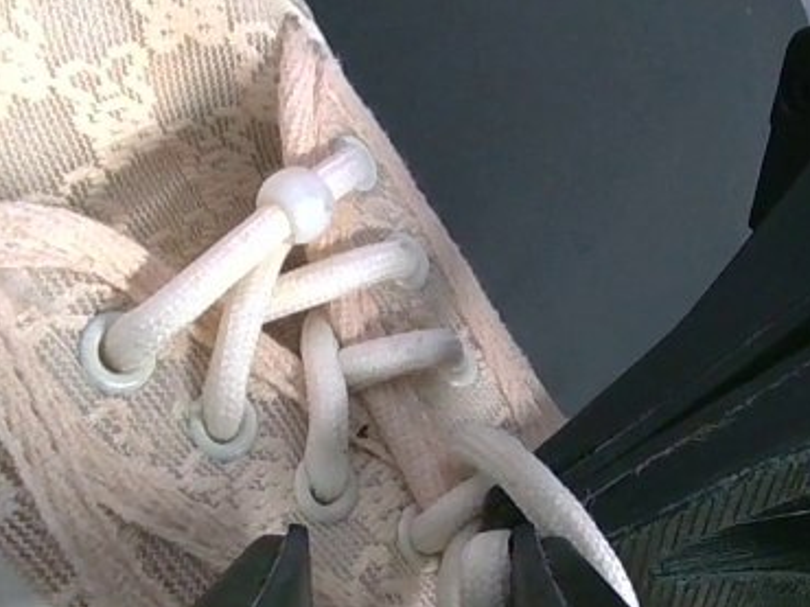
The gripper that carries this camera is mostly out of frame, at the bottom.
alignment move for the sneaker at pixel (93, 310)? (Unit: millimeters) Use a full sentence.

In its own frame, the gripper should go toward the sneaker at pixel (93, 310) by 34 mm left and 29 mm up.

